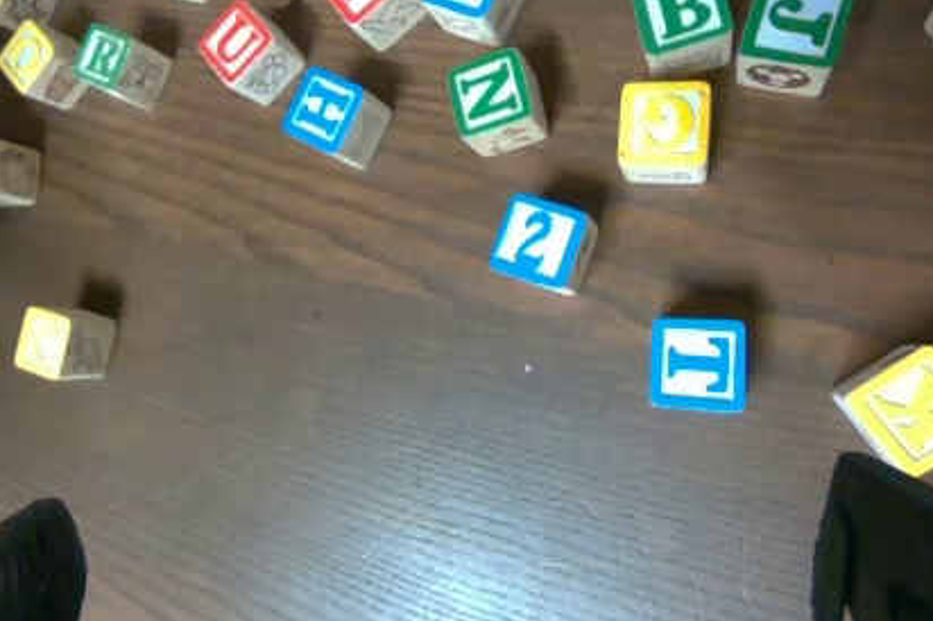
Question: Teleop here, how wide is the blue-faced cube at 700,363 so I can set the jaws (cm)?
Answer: ~3.1cm

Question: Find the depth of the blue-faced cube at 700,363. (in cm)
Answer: ~24.4cm

